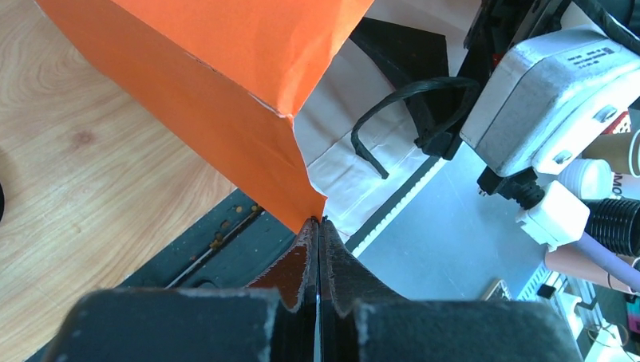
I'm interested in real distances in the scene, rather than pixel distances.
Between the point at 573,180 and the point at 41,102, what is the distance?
2.555 ft

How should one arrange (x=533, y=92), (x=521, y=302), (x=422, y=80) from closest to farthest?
(x=521, y=302) < (x=533, y=92) < (x=422, y=80)

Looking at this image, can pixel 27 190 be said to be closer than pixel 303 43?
No

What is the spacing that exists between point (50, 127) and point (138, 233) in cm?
11.0

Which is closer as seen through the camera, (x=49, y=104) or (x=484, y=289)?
(x=49, y=104)

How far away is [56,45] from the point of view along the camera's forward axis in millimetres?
269

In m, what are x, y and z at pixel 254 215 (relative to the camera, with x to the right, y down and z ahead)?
(-0.070, 0.038, 0.375)

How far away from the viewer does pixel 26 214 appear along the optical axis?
0.269m

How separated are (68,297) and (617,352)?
1052 millimetres

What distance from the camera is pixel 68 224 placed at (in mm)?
283

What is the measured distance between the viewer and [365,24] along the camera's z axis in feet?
0.784

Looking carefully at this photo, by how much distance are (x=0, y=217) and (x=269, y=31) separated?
0.268 m

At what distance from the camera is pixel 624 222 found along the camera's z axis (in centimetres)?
52.5

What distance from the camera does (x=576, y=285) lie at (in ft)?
2.397

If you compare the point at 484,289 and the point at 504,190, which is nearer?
the point at 504,190

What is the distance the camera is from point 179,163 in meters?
0.322

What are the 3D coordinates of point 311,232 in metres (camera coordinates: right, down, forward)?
(-0.003, 0.018, 0.120)

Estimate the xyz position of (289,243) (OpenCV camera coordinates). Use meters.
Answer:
(-0.034, 0.070, 0.387)

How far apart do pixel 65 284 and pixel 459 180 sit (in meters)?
0.495

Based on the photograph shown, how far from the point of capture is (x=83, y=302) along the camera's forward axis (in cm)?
3.3

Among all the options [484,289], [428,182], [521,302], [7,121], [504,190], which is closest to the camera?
[521,302]

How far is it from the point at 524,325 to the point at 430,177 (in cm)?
47.8

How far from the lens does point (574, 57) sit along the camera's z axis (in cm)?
9.9
